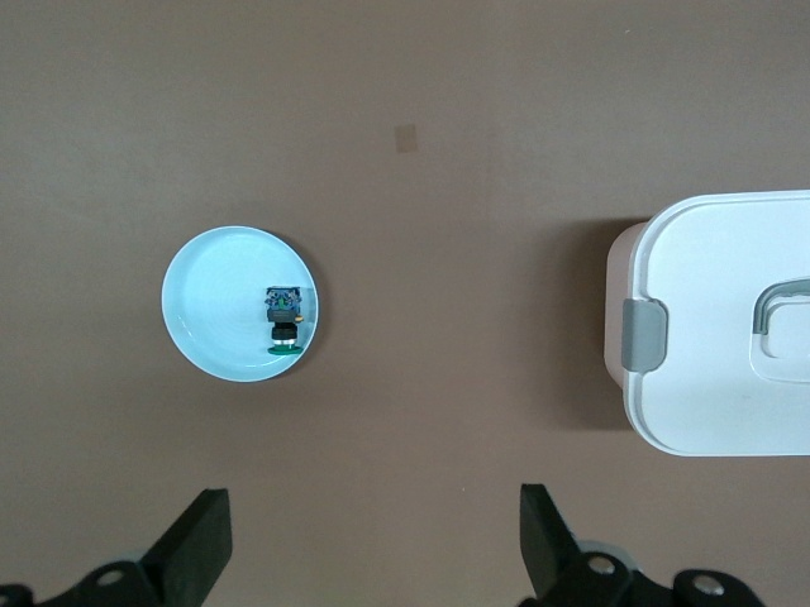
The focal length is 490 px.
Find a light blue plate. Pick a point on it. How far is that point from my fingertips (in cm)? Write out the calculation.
Where the fingertips would meet: pixel (378, 494), depth ≈ 16.4 cm
Light blue plate: pixel (220, 275), depth ≈ 58.2 cm
Forward = object depth − fingertip depth = 58.2 − 16.4 = 41.8 cm
Right of the fingertips ≈ -21.3 cm
Down from the fingertips ≈ -10.3 cm
Distance = √(forward² + right² + down²) = √(41.8² + (-21.3)² + (-10.3)²) = 48.0 cm
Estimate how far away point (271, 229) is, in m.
0.57
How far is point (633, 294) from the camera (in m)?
0.43
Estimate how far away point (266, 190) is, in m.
0.57
